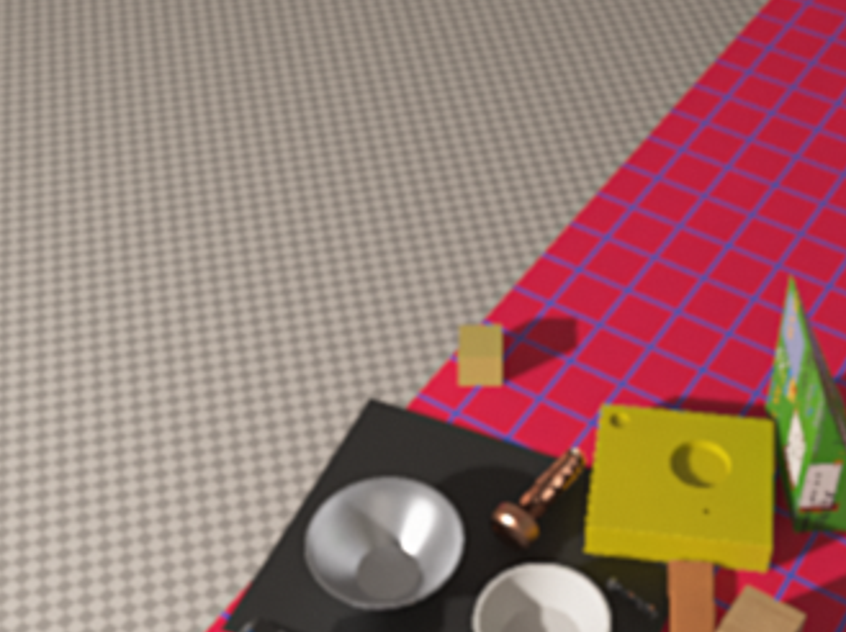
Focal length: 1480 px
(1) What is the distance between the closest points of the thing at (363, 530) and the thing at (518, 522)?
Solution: Around 3.2 centimeters
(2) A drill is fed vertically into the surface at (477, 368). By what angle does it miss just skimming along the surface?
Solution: Around 2°
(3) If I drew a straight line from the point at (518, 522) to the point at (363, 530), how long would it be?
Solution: Around 12.3 centimeters
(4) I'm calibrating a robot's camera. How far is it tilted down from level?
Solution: Around 46°
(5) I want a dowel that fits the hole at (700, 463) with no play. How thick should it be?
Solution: Around 4.9 centimeters
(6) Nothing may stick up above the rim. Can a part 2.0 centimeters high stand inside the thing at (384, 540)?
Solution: Yep
